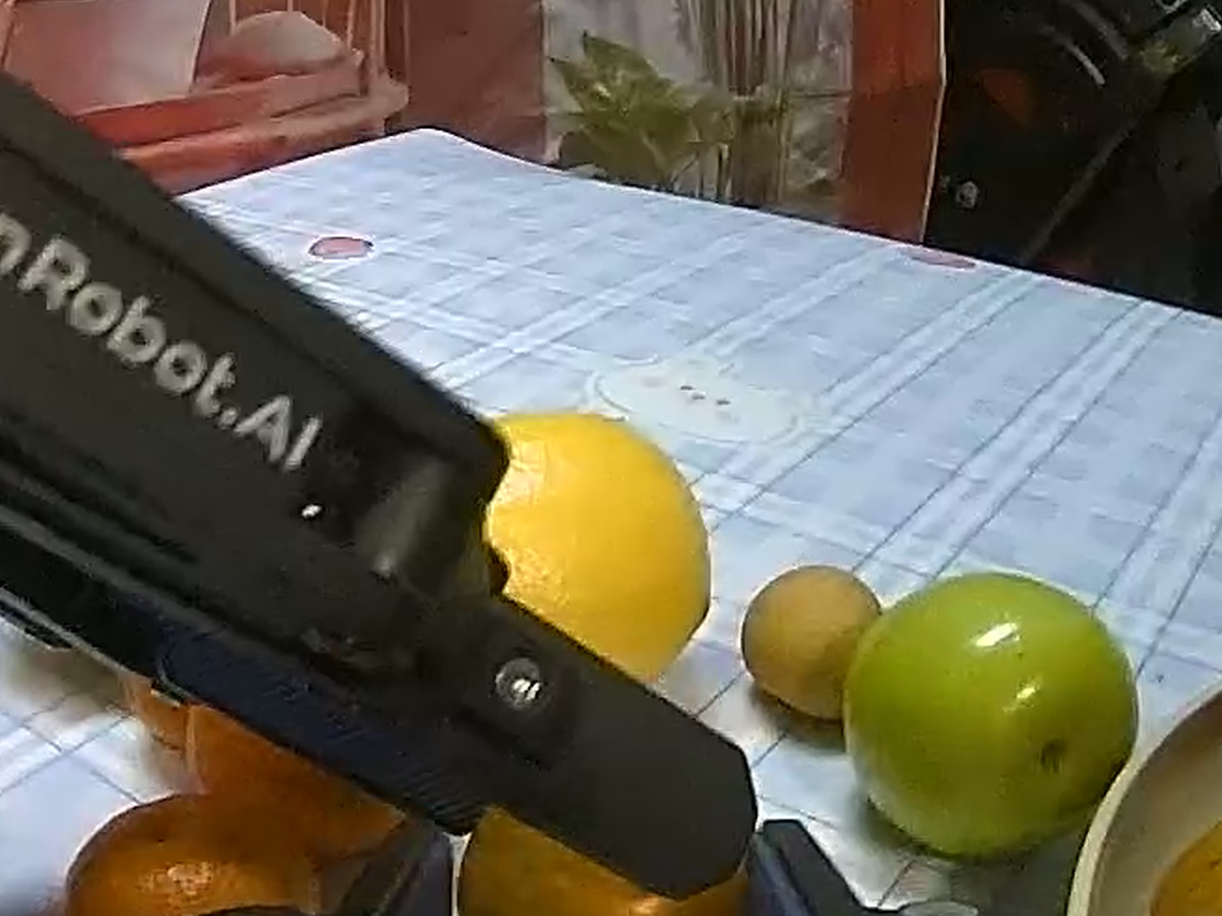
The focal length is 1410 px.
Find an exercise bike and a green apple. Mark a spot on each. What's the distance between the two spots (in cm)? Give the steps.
Exercise bike: pixel (1133, 135), depth ≈ 109.8 cm
Green apple: pixel (987, 691), depth ≈ 20.1 cm
Difference across the image ≈ 53.7 cm
Depth difference = 109.8 - 20.1 = 89.7 cm
Straight-line distance = √(difference across the image² + depth difference²) = √(53.7² + 89.7²) = 104.5 cm
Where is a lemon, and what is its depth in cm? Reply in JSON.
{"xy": [594, 521], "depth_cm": 22.8}
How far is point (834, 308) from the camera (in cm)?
44.8
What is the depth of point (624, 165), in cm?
110.0
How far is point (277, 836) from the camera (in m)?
0.185
